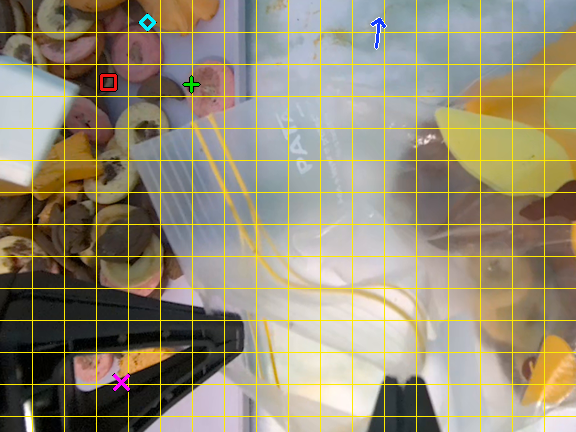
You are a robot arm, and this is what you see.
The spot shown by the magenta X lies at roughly 19cm from the camera.
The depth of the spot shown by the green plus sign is 24cm.
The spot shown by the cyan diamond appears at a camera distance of 25cm.
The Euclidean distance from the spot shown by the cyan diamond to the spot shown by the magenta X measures 17cm.
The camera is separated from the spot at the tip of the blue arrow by 20cm.
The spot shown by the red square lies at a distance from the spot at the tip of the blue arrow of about 16cm.
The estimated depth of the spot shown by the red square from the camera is 27cm.
